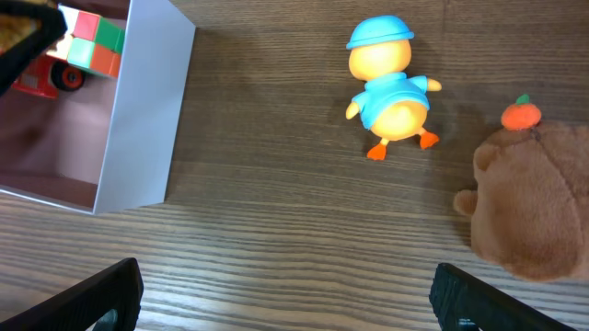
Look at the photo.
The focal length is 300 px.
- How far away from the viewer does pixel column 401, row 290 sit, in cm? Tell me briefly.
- Along the camera's viewing axis, pixel column 401, row 290 is 27.0 cm out.
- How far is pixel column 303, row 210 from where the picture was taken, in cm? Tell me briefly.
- The camera is separated from pixel column 303, row 210 by 28.8 cm.
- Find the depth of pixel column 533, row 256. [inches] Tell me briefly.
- From the viewpoint of this photo, pixel column 533, row 256 is 7.5 in away.
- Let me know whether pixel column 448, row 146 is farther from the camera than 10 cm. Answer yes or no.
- yes
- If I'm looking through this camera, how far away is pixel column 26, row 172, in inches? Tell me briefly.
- Pixel column 26, row 172 appears at a camera distance of 13.0 in.
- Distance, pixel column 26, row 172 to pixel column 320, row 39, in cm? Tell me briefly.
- Pixel column 26, row 172 and pixel column 320, row 39 are 35.3 cm apart.
